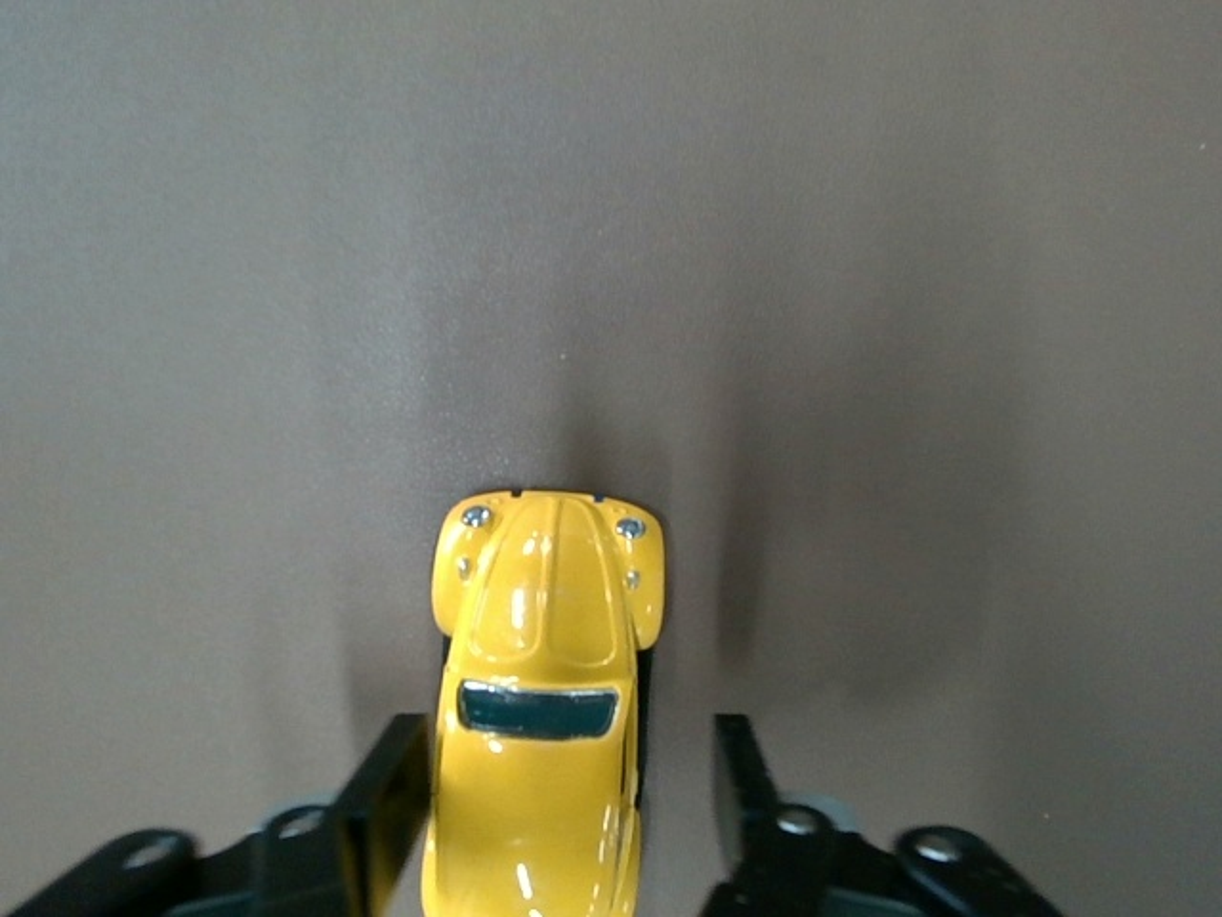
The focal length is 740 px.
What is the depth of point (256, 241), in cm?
15.9
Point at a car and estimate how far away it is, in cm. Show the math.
Pixel: (545, 726)
Endpoints: (439, 701), (643, 709)
Size in the image = √((643 - 439)² + (709 - 701)²) = 204 px
Actual size ≈ 3.9 cm
Distance from the camera = focal length · actual size / size in the image = 740 · 3.9 / 204 = 14.1 cm
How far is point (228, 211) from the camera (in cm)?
15.8
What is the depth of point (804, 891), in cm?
9.3
